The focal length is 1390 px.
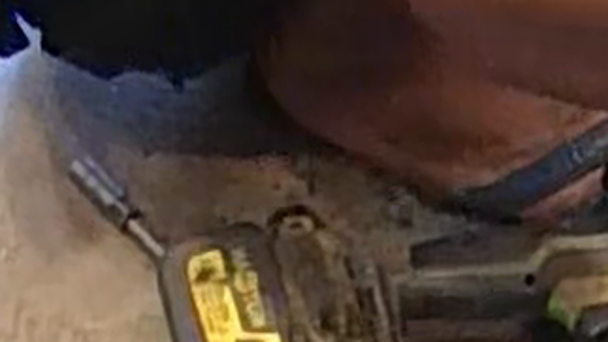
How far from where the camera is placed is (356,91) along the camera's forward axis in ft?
2.050

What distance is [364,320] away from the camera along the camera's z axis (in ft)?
1.728

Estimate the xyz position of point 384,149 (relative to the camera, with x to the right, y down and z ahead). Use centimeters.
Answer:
(3.8, -1.0, 65.4)

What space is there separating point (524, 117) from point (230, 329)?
170 mm

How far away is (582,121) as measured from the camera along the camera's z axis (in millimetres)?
607

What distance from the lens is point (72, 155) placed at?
0.693 m

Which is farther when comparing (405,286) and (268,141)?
(268,141)

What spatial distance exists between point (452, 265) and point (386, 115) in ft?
0.317

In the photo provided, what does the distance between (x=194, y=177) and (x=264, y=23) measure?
0.120 metres

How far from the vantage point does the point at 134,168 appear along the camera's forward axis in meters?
0.694

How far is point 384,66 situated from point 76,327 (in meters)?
0.188

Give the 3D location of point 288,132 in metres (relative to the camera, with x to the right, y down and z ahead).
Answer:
(-0.007, -0.018, 0.665)

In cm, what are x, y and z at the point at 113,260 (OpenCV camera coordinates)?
(-9.1, 4.3, 66.3)

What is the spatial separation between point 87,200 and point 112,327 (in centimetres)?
7.5

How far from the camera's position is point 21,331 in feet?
2.146

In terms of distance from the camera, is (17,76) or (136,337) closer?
(136,337)

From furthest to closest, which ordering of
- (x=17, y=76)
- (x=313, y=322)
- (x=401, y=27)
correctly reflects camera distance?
1. (x=17, y=76)
2. (x=401, y=27)
3. (x=313, y=322)

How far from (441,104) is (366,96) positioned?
0.034 meters

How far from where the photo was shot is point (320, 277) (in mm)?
543

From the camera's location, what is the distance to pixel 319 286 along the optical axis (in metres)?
0.540

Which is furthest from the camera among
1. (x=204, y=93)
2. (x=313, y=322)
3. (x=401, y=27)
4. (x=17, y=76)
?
(x=17, y=76)

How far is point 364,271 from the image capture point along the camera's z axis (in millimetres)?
541

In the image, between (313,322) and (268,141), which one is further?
(268,141)
